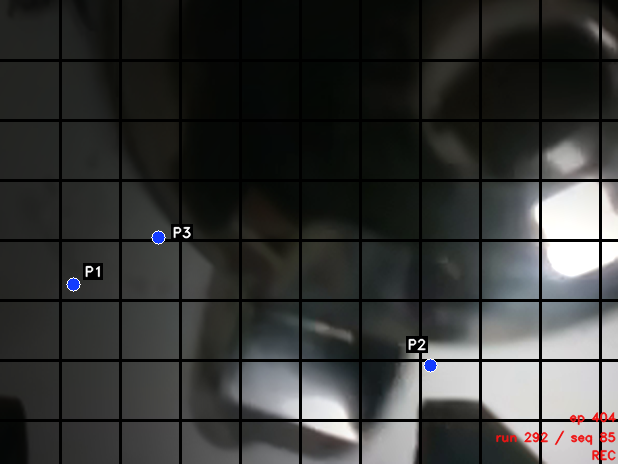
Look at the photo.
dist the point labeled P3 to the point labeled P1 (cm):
1.9
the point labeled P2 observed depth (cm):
21.0
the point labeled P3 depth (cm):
19.1
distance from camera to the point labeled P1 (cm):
19.3
